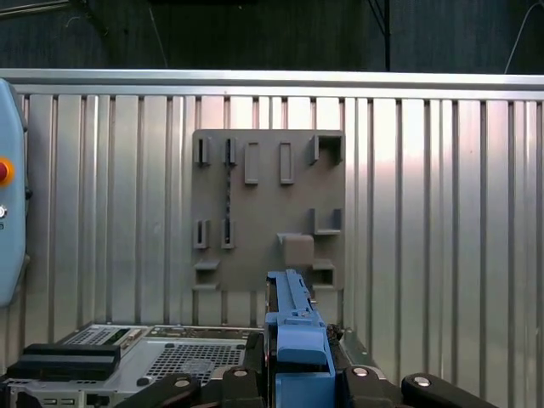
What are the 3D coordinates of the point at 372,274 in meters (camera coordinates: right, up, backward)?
(0.138, -0.092, -0.462)

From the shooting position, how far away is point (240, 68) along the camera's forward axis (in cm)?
128.5

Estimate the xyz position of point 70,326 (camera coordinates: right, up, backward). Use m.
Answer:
(-0.277, -0.163, -0.455)

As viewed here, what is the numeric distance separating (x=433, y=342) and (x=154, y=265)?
0.399 meters

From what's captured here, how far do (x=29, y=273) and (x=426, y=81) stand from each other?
23.96 inches

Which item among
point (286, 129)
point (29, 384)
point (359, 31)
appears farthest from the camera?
point (359, 31)

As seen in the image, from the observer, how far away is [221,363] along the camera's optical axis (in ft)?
1.124

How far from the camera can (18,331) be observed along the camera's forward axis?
0.456 m

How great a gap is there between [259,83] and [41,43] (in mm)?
1290

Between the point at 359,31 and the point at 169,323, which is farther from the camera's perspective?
the point at 359,31

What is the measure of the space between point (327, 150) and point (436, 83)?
0.181m

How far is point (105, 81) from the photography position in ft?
1.515

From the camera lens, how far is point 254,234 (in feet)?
1.483

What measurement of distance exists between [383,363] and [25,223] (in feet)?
1.678

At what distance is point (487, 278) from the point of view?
0.462 meters

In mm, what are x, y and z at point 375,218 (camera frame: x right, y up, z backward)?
(142, -15, -462)

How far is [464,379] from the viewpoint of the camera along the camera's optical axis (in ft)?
1.511

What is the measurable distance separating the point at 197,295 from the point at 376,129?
33.7 centimetres

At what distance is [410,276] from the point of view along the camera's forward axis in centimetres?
46.2

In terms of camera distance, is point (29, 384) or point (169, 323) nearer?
point (29, 384)

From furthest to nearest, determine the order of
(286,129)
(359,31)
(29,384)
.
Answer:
(359,31)
(286,129)
(29,384)

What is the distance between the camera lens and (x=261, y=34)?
128.8 centimetres

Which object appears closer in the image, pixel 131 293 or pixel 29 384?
pixel 29 384
